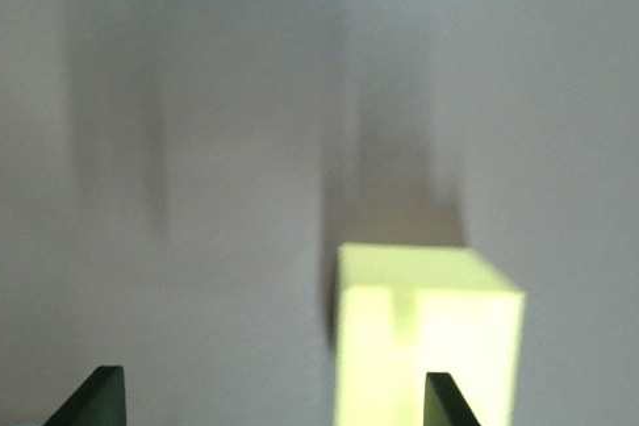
Q: The yellow block: left or right of the hand?
A: Right.
Q: How far away along the pointing direction is the yellow block from the gripper fingertips? (Unit: m)
A: Approximately 0.011 m.
